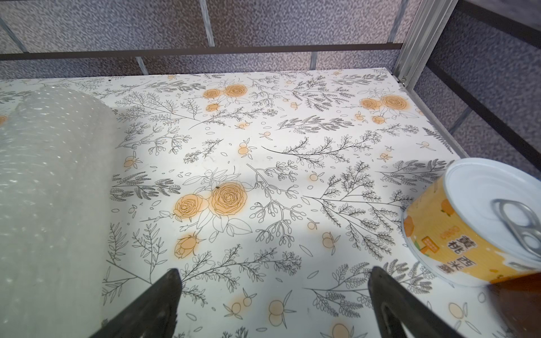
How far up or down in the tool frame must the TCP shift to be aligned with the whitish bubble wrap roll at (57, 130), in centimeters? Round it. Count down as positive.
-4
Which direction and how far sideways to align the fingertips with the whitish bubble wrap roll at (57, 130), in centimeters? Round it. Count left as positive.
+19
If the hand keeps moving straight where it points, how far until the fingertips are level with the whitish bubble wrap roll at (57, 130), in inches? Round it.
4
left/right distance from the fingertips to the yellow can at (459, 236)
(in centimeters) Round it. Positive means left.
-13
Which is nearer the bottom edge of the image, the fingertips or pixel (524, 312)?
pixel (524, 312)
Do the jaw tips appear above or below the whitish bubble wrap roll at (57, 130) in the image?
below
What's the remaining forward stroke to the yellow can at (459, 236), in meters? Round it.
0.04
